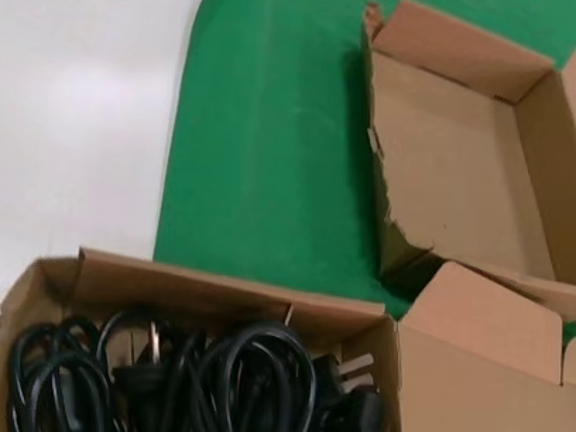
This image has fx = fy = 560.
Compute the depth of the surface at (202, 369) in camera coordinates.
25.5 centimetres

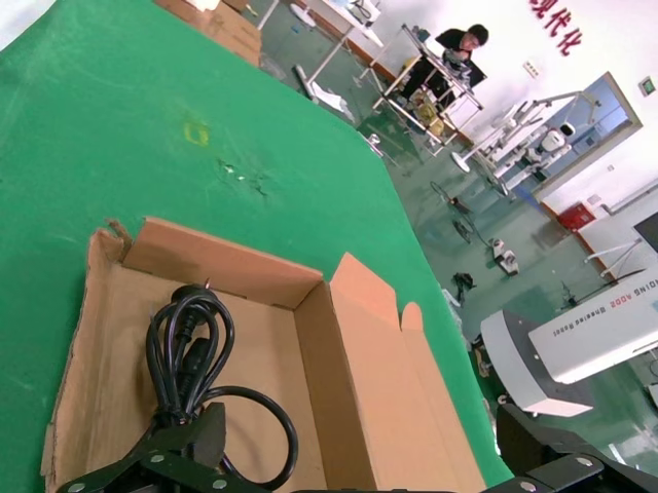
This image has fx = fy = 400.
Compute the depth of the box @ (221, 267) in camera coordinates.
34.7 centimetres

